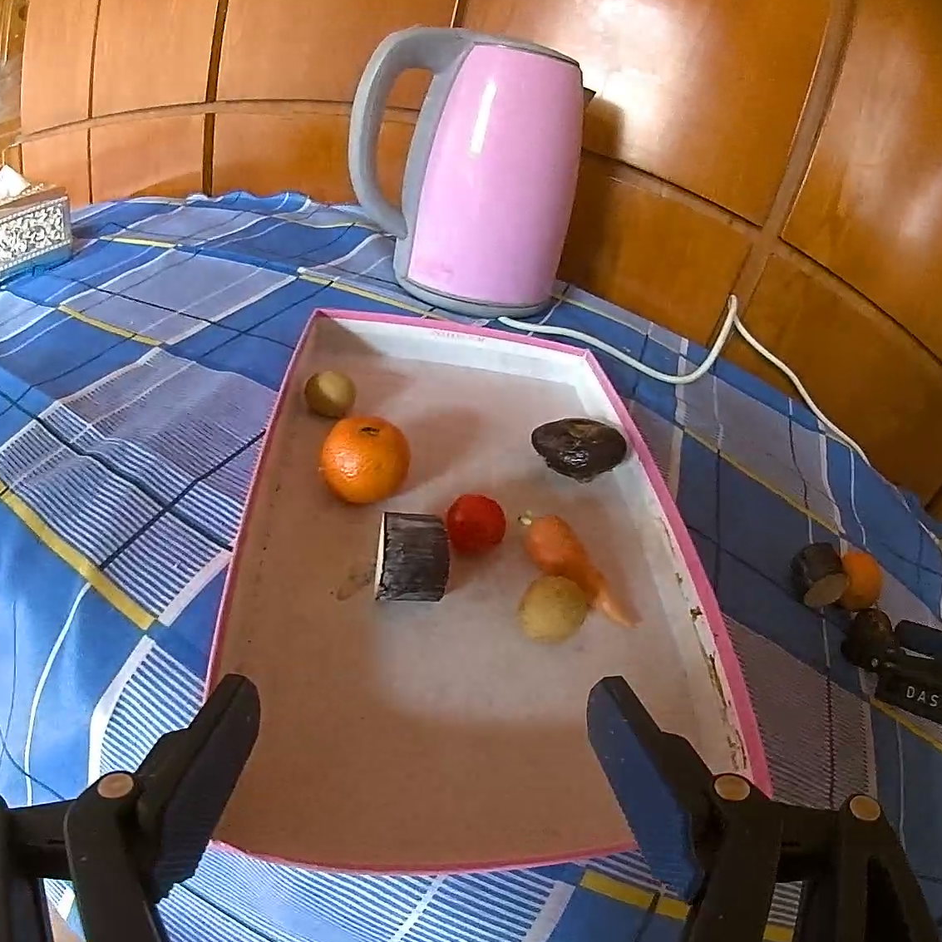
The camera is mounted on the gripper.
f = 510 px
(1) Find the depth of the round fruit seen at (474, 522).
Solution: 21 centimetres
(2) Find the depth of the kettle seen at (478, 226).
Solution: 34 centimetres
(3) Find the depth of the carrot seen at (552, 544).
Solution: 21 centimetres
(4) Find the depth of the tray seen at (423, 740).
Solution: 16 centimetres
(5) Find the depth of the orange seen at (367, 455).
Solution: 21 centimetres
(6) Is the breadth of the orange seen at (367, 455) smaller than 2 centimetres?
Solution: no
